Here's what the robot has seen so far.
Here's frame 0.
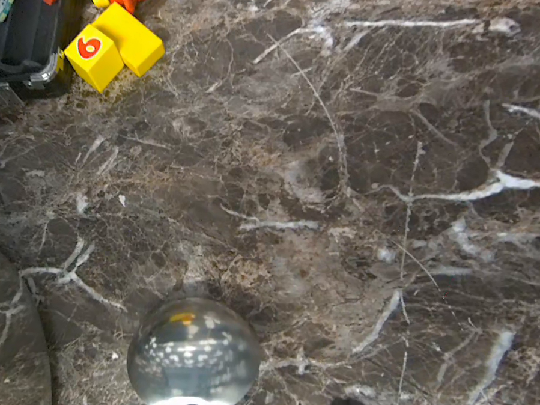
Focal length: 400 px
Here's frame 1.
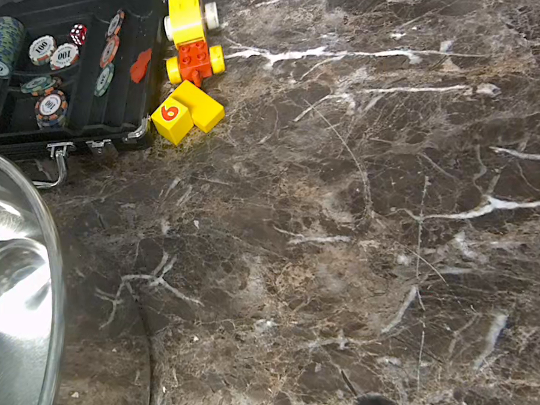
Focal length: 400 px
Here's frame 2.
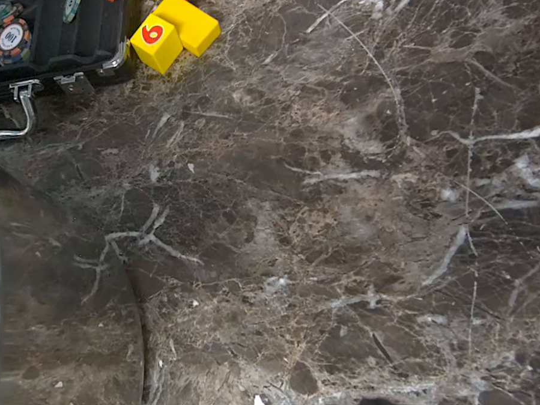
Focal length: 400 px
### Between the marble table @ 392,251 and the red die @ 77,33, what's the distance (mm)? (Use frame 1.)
Around 412 mm

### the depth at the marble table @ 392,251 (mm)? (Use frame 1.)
Around 360 mm

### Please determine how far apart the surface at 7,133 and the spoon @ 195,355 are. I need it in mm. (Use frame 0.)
Around 217 mm

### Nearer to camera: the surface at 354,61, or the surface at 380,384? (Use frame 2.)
The surface at 380,384

